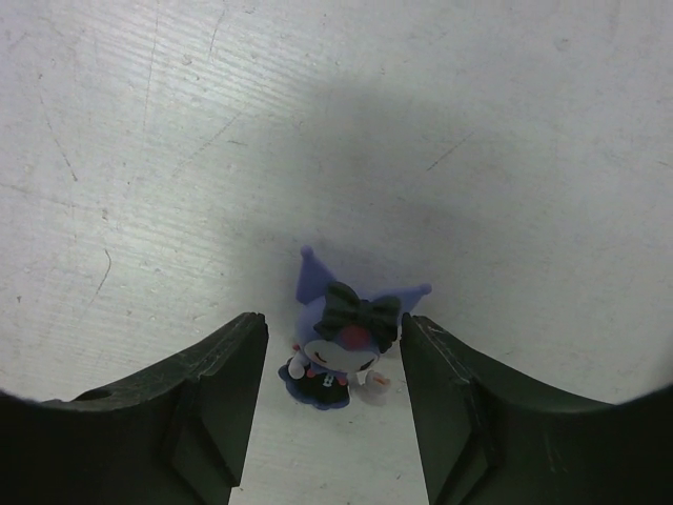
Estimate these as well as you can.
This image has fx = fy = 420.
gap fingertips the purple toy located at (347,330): 12 millimetres
